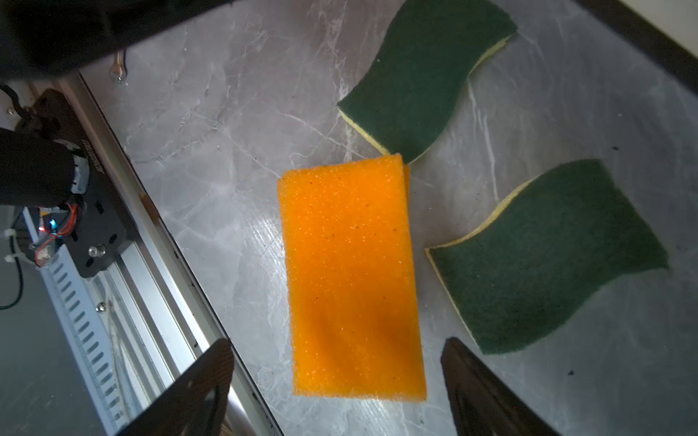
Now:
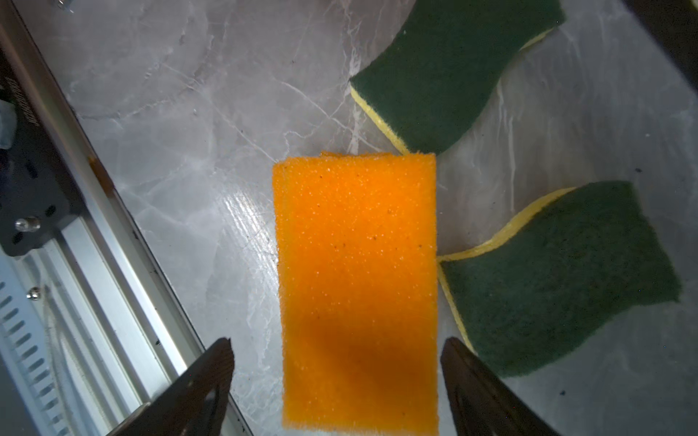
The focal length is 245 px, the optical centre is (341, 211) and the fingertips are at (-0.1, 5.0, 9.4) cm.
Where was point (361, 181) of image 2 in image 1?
[343, 182]
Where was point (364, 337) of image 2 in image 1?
[355, 312]
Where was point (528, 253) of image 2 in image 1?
[508, 234]
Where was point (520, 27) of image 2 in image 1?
[475, 41]
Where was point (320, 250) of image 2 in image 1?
[314, 242]
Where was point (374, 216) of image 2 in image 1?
[356, 209]
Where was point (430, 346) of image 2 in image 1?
[412, 314]
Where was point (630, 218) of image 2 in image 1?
[603, 191]
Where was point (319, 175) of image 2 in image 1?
[309, 182]
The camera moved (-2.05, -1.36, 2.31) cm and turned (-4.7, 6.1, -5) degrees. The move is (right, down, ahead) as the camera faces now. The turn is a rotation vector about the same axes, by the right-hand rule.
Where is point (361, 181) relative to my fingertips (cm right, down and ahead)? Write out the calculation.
In image 1: (343, 182)
Lens distortion: small
Without the rotation = (343, 182) rotated by (4.7, -6.1, 5) degrees = (320, 160)
Shift in x = 320 - 361 = -41 px
Pixels from centre = 320 - 341 = -21 px
Depth = (focal length × move right - pixels from centre × move ahead) / shift = (245 × (-2.05) - (-21) × 2.31) / (-41) = (-502.25 - (-48.51)) / (-41) = -453.74 / (-41) = 11.1 cm
Right of the camera = (x - centre x) × depth / focal length = (361 - 341) × 11.1 / 245 = 0.9 cm
Down from the camera = (y - centre y) × depth / focal length = (181 - 211) × 11.1 / 245 = -1.4 cm
Offset = (right, down, depth) - fingertips = (0.9, -1.4, 11.1) - (-0.1, 5.0, 9.4) = (1.0, -6.4, 1.7) cm
Would closing now pinch that exact spot? no
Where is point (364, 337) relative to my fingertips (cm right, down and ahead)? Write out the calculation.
In image 1: (355, 312)
Lens distortion: small
Without the rotation = (355, 312) rotated by (4.7, -6.1, 5) degrees = (321, 289)
Shift in y = 289 - 337 = -48 px
Pixels from centre = 289 - 211 = 78 px
Depth = (focal length × move down - pixels from centre × move ahead) / shift = (245 × (-1.36) - 78 × 2.31) / (-48) = (-333.2 - 180.18) / (-48) = -513.38 / (-48) = 10.7 cm
Right of the camera ≈ 1.0 cm
Down from the camera ≈ 5.2 cm
Offset = (right, down, depth) - fingertips = (1.0, 5.2, 10.7) - (-0.1, 5.0, 9.4) = (1.1, 0.2, 1.3) cm
Would closing now pinch that exact spot? maybe
